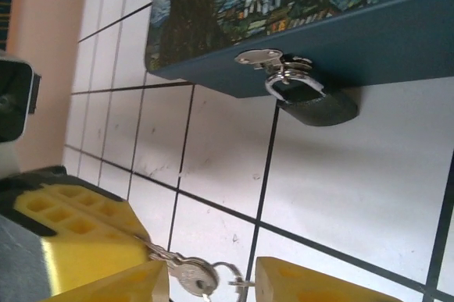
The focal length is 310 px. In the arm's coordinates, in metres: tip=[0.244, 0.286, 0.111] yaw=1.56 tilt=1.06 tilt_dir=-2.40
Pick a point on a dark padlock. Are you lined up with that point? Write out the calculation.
Dark padlock: pixel (317, 104)
Going straight down, the gripper lands at: (364, 254)
Error right in the image ≈ 0.000 m
Error up in the image ≈ 0.073 m
Image right, in the arm's axes = (cos(yaw), sin(yaw)) = (cos(1.56), sin(1.56)) = (0.011, 1.000)
Image up, in the arm's axes = (-sin(yaw), cos(yaw)) = (-1.000, 0.011)
Move = error right * image right + error up * image up = 0.000 * (0.011, 1.000) + 0.073 * (-1.000, 0.011) = (-0.073, 0.001) m
Goal = tip + move = (0.244, 0.286) + (-0.073, 0.001) = (0.171, 0.287) m
Length of the move = sqrt((-0.073)^2 + 0.001^2) = 0.073 m
Lined up (within 0.02 m)? 0.073 >= 0.02, so no
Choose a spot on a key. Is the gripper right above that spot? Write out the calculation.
Key: pixel (192, 273)
Going straight down, the gripper lands at: (364, 254)
Error right in the image ≈ -0.024 m
Error up in the image ≈ -0.003 m
Image right, in the arm's axes = (cos(yaw), sin(yaw)) = (cos(1.56), sin(1.56)) = (0.011, 1.000)
Image up, in the arm's axes = (-sin(yaw), cos(yaw)) = (-1.000, 0.011)
Move = error right * image right + error up * image up = -0.024 * (0.011, 1.000) + (-0.003) * (-1.000, 0.011) = (0.003, -0.024) m
Goal = tip + move = (0.244, 0.286) + (0.003, -0.024) = (0.247, 0.262) m
Length of the move = sqrt(0.003^2 + (-0.024)^2) = 0.024 m
Lined up (within 0.02 m)? 0.024 >= 0.02, so no
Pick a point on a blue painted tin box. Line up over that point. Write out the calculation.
Blue painted tin box: pixel (282, 17)
Going straight down, the gripper lands at: (364, 254)
Error right in the image ≈ 0.021 m, after correcting for the viewing angle (in raw pixels, the point is left of the landing spot)
Error up in the image ≈ 0.085 m
Image right, in the arm's axes = (cos(yaw), sin(yaw)) = (cos(1.56), sin(1.56)) = (0.011, 1.000)
Image up, in the arm's axes = (-sin(yaw), cos(yaw)) = (-1.000, 0.011)
Move = error right * image right + error up * image up = 0.021 * (0.011, 1.000) + 0.085 * (-1.000, 0.011) = (-0.085, 0.022) m
Goal = tip + move = (0.244, 0.286) + (-0.085, 0.022) = (0.159, 0.308) m
Length of the move = sqrt((-0.085)^2 + 0.022^2) = 0.088 m
Lined up already (within 0.02 m)? 0.088 >= 0.02, so no
